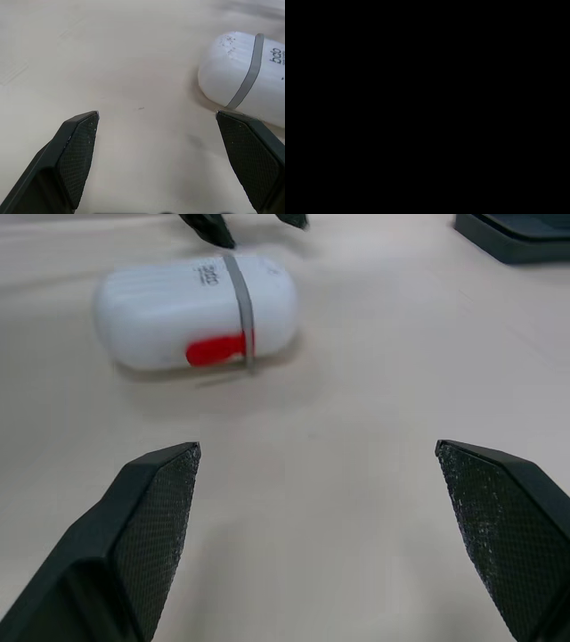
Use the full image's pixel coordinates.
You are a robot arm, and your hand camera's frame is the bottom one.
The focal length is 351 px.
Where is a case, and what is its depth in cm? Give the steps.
Pixel: (197, 309)
Edge pixels: (94, 314), (298, 310)
Size in pixels = √((298 − 94)² + (314 − 310)²) = 204 px
Actual size ≈ 10.5 cm
Distance from the camera = focal length × actual size ÷ size in pixels = 351 × 10.5 ÷ 204 = 18.1 cm
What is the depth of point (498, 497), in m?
0.074
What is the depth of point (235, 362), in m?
0.195
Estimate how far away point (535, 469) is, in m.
0.072
